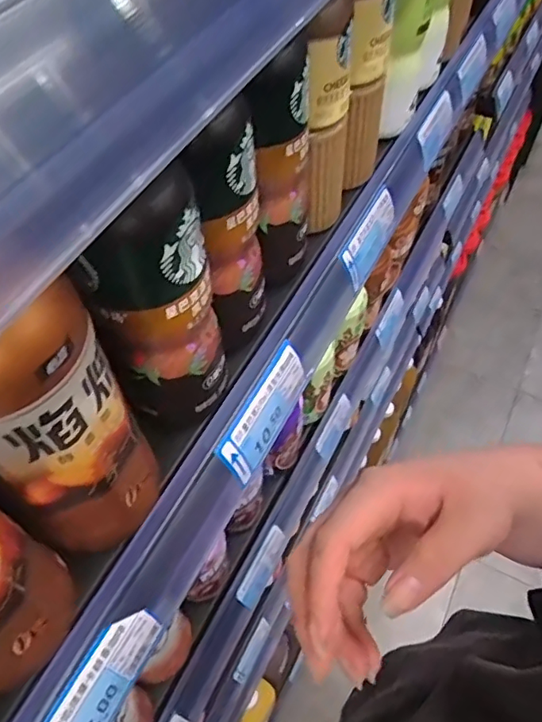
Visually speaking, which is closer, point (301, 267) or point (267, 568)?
point (301, 267)

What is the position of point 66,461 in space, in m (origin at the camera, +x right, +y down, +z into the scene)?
(-0.071, 0.035, 0.196)

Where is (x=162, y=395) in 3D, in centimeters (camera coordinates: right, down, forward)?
(-5.5, 1.8, 28.5)

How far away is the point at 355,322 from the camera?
568 mm

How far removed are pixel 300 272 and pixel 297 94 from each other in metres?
0.11

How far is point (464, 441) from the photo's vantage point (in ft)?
5.78

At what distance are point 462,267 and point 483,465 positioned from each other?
139.3 centimetres

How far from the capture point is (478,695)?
332 millimetres

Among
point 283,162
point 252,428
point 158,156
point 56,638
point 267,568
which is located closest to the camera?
point 158,156

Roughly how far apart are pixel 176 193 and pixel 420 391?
5.161 ft

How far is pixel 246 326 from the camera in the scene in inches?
12.59

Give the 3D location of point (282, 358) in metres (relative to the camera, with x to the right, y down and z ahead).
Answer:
(0.007, -0.001, 0.337)

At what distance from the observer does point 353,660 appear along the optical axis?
0.27 m

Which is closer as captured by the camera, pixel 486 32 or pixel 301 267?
pixel 301 267

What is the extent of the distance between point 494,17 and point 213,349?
0.54m

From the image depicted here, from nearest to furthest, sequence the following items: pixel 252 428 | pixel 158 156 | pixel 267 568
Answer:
pixel 158 156
pixel 252 428
pixel 267 568

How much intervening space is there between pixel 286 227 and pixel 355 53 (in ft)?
0.37

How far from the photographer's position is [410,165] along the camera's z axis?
1.478ft

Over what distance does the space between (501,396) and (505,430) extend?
144mm

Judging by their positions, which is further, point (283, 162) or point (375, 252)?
point (375, 252)

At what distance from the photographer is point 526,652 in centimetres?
37.1

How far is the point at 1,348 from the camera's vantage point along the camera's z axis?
168 mm

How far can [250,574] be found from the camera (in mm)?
535
